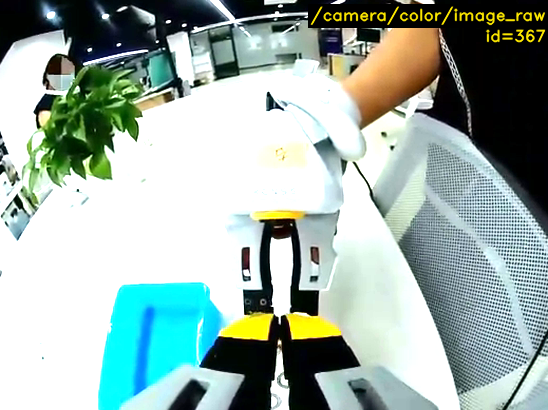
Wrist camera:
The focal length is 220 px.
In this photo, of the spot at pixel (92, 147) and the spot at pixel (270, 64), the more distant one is the spot at pixel (270, 64).
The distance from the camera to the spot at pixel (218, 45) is 5.0 metres.
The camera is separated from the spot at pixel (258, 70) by 5.5 metres.
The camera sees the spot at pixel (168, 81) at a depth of 1.4 metres.
